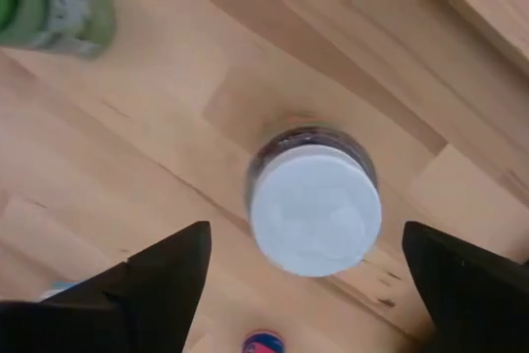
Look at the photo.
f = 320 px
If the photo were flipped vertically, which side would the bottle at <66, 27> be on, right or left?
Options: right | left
left
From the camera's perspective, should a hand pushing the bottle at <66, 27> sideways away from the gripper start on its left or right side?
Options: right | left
right
